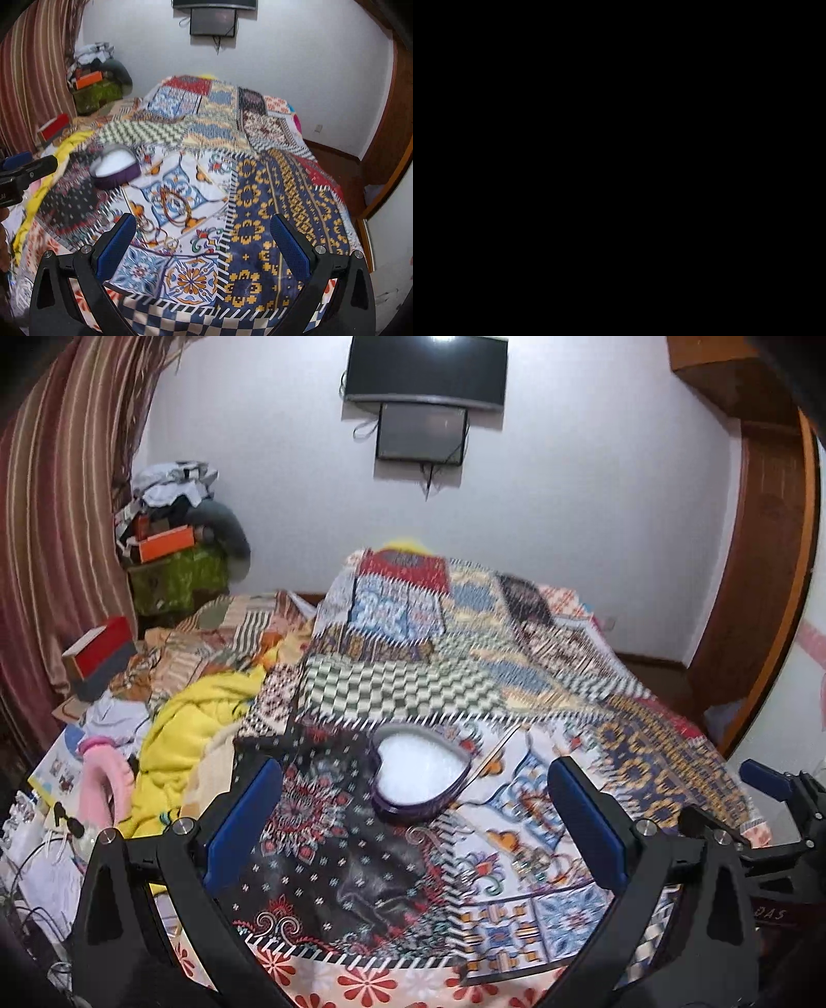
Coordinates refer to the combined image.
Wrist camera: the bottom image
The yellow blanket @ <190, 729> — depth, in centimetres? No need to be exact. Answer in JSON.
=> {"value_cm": 37}
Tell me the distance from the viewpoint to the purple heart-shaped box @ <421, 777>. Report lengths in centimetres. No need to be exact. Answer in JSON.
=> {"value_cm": 28}
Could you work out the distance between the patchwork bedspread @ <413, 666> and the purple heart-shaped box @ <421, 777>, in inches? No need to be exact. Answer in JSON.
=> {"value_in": 8}
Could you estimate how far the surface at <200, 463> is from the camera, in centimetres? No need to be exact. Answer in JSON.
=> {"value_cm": 105}
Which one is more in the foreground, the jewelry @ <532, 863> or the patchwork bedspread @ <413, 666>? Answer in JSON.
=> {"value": "jewelry"}
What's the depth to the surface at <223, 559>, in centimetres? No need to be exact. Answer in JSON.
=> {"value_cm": 143}
